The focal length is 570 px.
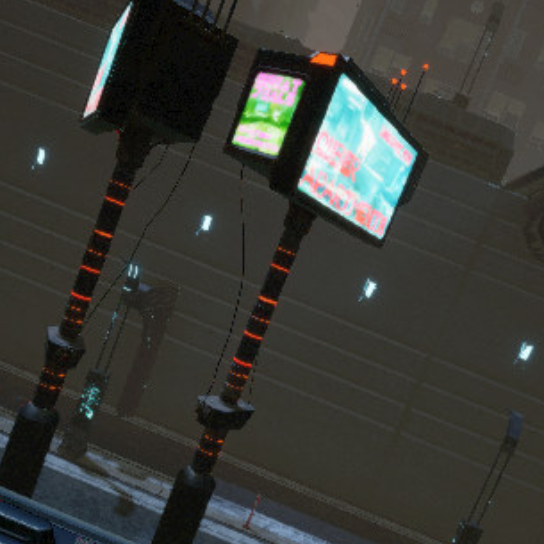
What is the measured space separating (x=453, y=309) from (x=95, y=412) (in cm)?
1185

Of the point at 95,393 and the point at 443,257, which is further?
the point at 443,257

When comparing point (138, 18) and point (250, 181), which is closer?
point (138, 18)

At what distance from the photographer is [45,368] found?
7.91 meters

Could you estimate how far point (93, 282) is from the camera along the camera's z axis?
7938 millimetres

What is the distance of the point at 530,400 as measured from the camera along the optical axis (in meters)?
18.5

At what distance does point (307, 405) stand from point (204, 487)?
12.1m

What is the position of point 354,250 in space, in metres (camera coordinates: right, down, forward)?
(2.83, -0.62, 19.48)

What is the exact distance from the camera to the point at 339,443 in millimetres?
19428

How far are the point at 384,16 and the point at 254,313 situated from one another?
2519 centimetres

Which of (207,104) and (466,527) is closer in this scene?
(207,104)

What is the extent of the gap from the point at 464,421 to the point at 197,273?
34.4 feet

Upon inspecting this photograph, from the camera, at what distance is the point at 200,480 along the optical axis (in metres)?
7.59

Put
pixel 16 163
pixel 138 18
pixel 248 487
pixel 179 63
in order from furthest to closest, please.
pixel 16 163, pixel 248 487, pixel 179 63, pixel 138 18

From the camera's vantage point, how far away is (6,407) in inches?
669

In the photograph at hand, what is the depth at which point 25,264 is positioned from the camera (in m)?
20.5

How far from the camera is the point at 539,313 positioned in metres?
18.6

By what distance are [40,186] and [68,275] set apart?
3.25 meters

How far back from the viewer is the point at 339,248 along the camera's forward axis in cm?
1953

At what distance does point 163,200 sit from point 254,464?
974 cm

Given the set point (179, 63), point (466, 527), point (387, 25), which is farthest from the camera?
point (387, 25)

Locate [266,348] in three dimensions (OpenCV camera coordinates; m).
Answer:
(-0.15, 2.75, 19.62)

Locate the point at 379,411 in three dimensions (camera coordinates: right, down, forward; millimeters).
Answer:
(3714, 4862, 19084)
